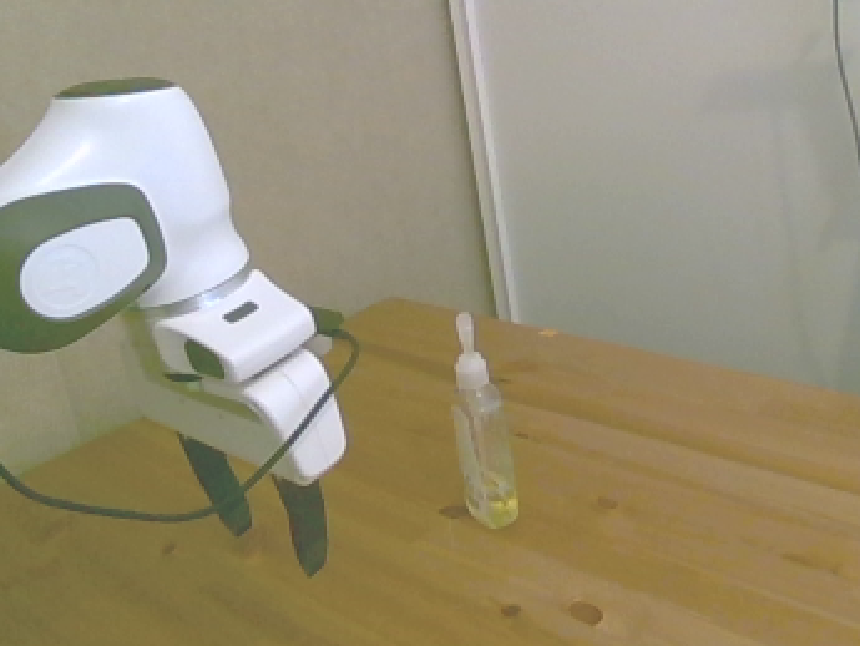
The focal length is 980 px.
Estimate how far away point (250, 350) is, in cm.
57.9
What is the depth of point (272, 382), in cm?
58.9
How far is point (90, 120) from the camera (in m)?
0.555
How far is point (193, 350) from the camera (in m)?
0.593
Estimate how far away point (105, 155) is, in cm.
55.3
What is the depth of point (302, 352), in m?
0.611
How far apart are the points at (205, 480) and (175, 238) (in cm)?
22.6
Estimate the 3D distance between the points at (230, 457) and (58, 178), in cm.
27.6
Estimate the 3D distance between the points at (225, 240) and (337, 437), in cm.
14.2
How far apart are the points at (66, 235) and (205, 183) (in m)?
0.096
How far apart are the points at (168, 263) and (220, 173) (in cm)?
6.9
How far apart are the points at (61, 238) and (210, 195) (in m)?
0.100
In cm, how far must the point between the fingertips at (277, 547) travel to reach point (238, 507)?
4.5
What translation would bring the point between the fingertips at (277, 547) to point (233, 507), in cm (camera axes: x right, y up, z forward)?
-3.7, 2.4, 1.5
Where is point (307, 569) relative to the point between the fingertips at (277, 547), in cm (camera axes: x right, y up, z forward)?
3.1, -0.1, -3.9
